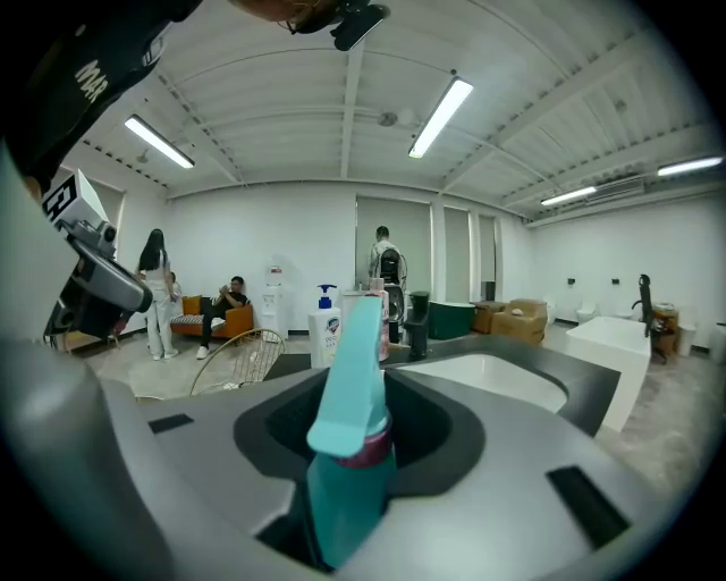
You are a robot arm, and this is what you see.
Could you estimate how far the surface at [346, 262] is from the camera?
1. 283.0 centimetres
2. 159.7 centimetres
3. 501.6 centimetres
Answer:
1. 283.0 centimetres
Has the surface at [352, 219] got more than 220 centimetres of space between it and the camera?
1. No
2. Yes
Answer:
2. Yes
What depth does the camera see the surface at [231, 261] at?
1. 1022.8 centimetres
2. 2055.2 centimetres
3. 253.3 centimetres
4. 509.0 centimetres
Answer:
3. 253.3 centimetres
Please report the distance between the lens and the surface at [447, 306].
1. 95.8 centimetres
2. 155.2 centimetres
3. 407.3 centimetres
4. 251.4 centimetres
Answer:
4. 251.4 centimetres
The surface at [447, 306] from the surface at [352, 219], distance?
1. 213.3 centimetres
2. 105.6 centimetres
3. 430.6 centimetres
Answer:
1. 213.3 centimetres
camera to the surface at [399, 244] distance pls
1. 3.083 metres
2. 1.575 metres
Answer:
1. 3.083 metres
